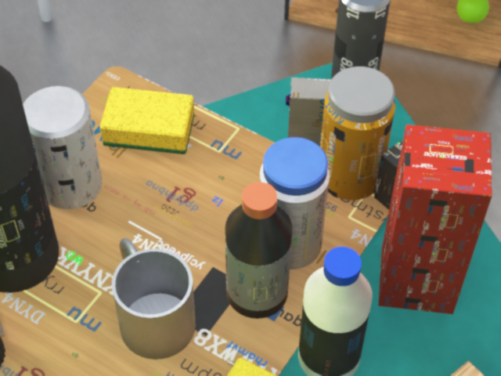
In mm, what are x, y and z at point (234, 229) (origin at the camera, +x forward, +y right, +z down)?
(902, -14, 36)

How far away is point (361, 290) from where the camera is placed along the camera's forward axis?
0.85 m

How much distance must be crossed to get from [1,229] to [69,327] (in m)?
0.12

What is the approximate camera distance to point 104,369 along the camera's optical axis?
37.54 inches

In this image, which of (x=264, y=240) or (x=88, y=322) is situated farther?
(x=88, y=322)

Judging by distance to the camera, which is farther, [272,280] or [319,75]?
[319,75]

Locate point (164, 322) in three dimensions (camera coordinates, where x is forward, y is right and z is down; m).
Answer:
(0.908, -0.075, 0.118)

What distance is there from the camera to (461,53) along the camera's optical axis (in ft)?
7.96

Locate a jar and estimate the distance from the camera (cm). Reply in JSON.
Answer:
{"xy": [300, 193], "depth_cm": 91.7}

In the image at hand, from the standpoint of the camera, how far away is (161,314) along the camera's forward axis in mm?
899

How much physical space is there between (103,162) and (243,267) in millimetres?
253

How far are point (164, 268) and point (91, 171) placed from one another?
0.461ft

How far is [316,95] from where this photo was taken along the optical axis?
1055 millimetres

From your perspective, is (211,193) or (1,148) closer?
(1,148)

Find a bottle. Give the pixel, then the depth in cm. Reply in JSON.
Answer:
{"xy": [334, 316], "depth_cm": 85.5}

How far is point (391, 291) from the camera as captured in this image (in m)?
0.97

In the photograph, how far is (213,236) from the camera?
104.3 cm

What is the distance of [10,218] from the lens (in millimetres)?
911

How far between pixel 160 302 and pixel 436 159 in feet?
1.00
